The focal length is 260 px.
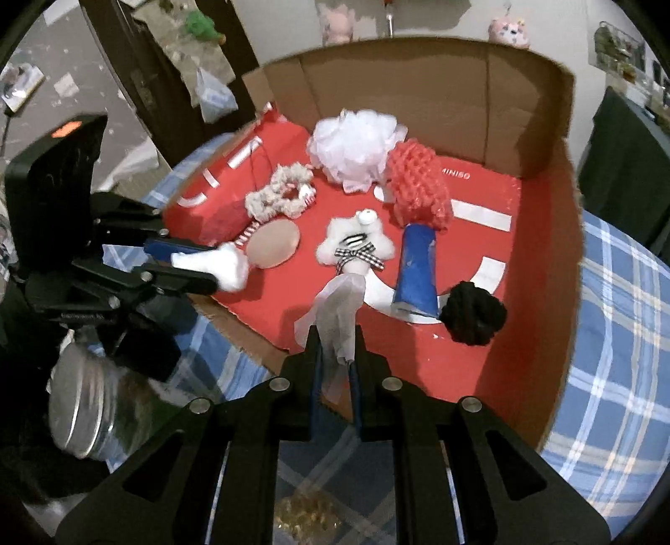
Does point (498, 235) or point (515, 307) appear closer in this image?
point (515, 307)

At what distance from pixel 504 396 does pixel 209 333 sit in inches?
8.50

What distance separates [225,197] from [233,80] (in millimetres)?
1413

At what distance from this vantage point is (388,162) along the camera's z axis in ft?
0.665

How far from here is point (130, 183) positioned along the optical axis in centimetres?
89.1

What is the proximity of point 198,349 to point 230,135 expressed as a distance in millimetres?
510

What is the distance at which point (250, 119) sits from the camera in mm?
1379

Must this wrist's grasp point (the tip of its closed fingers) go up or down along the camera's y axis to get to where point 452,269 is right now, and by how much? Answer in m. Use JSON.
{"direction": "up", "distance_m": 0.035}

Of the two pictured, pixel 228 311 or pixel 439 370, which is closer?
pixel 439 370

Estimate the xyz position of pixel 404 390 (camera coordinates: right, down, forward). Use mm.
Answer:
(23, 39, 74)

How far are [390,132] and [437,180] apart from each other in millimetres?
80

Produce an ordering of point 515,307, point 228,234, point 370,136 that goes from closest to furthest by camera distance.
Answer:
1. point 515,307
2. point 370,136
3. point 228,234

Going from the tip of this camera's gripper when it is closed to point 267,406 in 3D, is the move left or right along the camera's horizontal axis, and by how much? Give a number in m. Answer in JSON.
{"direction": "left", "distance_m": 0.020}

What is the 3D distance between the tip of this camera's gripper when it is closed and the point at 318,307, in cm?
1.9

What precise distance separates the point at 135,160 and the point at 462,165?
4.259ft

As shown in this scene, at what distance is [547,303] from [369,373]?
110mm

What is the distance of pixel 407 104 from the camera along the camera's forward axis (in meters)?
0.223

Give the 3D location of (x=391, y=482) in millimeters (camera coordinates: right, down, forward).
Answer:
(34, 126, 110)

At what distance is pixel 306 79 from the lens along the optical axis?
0.257 meters

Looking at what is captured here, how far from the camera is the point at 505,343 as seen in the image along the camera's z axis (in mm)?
132

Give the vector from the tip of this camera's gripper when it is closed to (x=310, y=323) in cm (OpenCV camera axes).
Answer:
(-1.3, -0.7, 0.5)

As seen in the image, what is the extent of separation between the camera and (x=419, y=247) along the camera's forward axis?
0.586ft

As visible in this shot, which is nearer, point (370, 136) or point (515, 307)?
point (515, 307)

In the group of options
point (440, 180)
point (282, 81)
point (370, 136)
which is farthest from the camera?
point (282, 81)

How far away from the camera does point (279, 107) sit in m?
0.316

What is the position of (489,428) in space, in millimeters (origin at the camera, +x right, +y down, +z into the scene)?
(44, 45, 53)

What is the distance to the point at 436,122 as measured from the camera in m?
0.221
